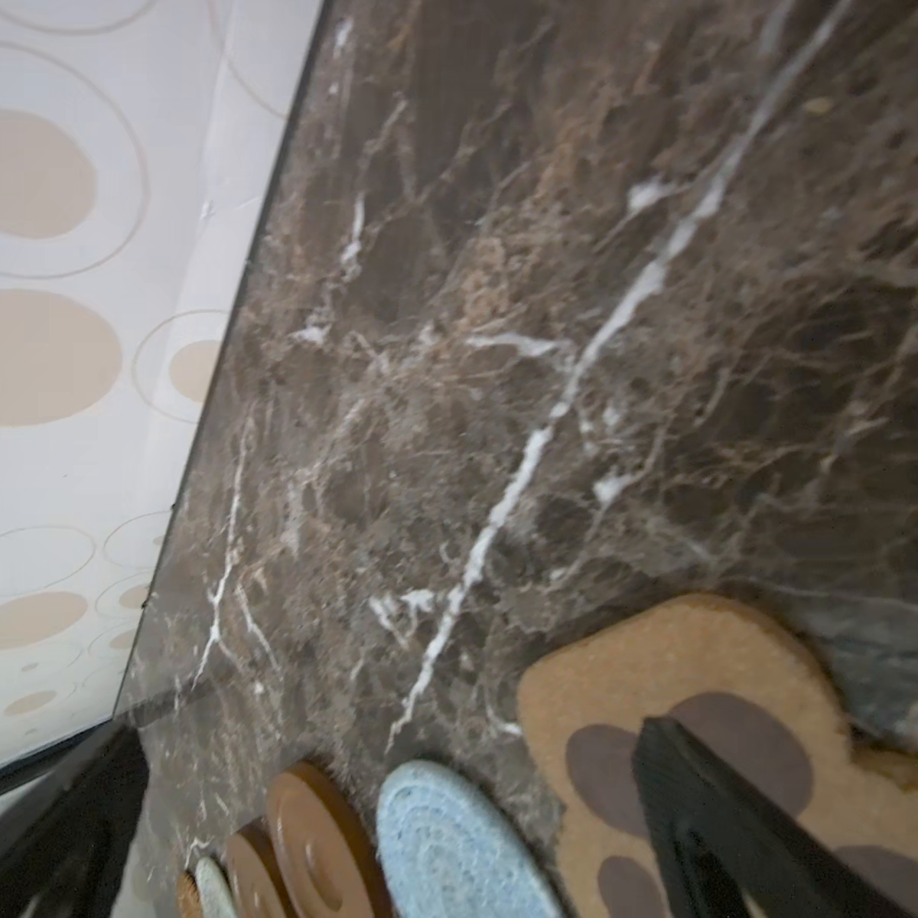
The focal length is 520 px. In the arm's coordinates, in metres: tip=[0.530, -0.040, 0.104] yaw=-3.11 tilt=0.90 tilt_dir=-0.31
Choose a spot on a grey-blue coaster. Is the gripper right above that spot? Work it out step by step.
Grey-blue coaster: at (460, 868)
Where the gripper would land: (613, 600)
Gap right in the image ≈ -0.049 m
Gap up in the image ≈ -0.126 m
Image right, in the arm's axes = (cos(yaw), sin(yaw)) = (cos(-3.11), sin(-3.11)) = (-1.000, -0.032)
Image up, in the arm's axes = (-sin(yaw), cos(yaw)) = (0.032, -1.000)
Move = gap right * image right + gap up * image up = -0.049 * (-1.000, -0.032) + (-0.126) * (0.032, -1.000) = (0.045, 0.128) m
New position = tip + move = (0.530, -0.040) + (0.045, 0.128) = (0.575, 0.088) m
Distance to move = sqrt(0.045^2 + 0.128^2) = 0.136 m
Lined up (within 0.02 m)? 0.136 >= 0.02, so no
